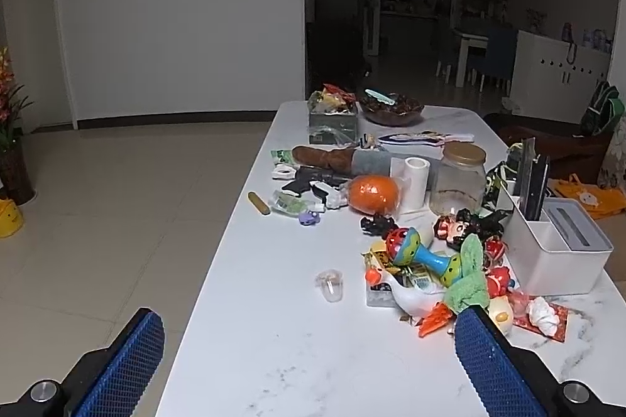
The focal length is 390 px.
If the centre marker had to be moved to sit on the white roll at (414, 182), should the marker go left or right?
Right
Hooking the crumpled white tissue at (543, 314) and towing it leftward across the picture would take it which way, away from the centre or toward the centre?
Toward the centre
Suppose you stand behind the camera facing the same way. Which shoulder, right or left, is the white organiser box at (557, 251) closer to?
Right
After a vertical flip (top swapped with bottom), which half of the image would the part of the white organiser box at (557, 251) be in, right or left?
Right
